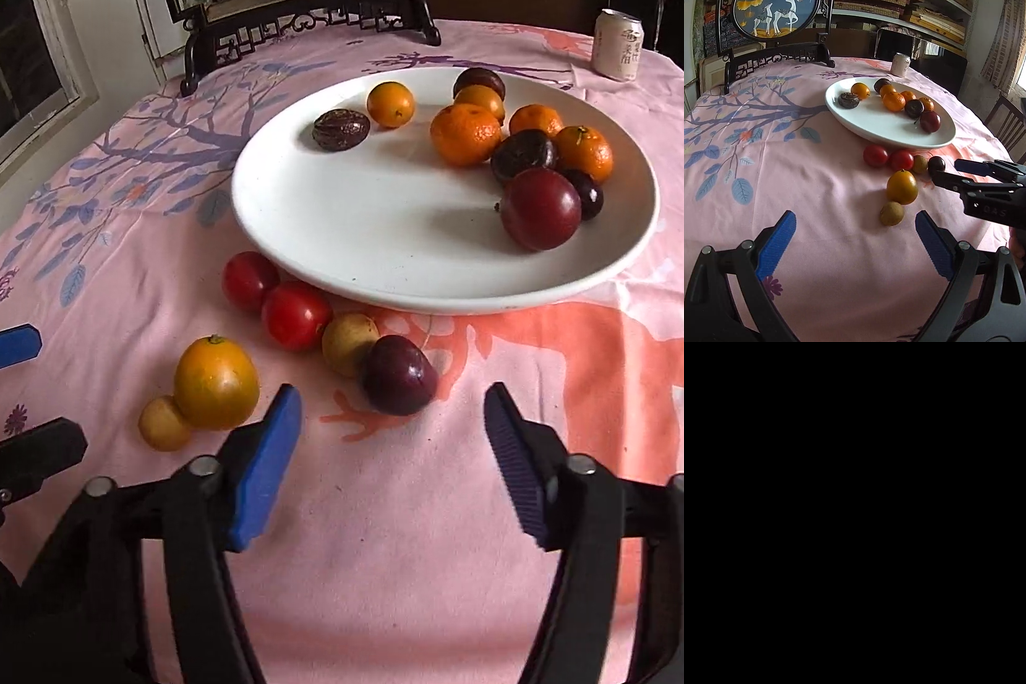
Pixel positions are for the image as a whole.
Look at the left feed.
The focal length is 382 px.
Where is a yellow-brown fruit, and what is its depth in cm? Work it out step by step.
Pixel: (349, 342)
Edges: (332, 368), (363, 315)
Size in pixels = sqrt((363 - 332)**2 + (368 - 315)**2) = 61 px
Real size ~ 2.5 cm
Depth = focal length * real size / size in pixels = 382 * 2.5 / 61 = 15.7 cm
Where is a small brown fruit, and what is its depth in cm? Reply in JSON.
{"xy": [163, 423], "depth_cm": 12.6}
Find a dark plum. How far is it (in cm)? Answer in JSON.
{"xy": [398, 377], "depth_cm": 13.2}
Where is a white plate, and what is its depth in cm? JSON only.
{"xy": [336, 213], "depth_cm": 21.4}
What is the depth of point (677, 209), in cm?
20.1
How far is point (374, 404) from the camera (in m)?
0.136
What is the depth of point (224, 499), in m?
0.069
